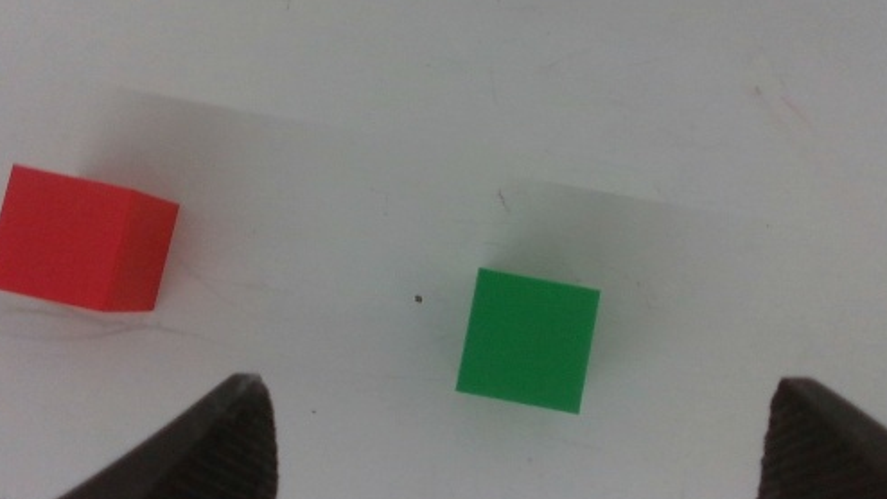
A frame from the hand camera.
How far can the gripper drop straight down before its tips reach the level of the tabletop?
10.0 inches
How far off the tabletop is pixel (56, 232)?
2.8 inches
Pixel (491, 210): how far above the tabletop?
0.0 inches
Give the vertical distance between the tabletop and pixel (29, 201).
2.9 inches
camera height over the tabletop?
14.8 inches
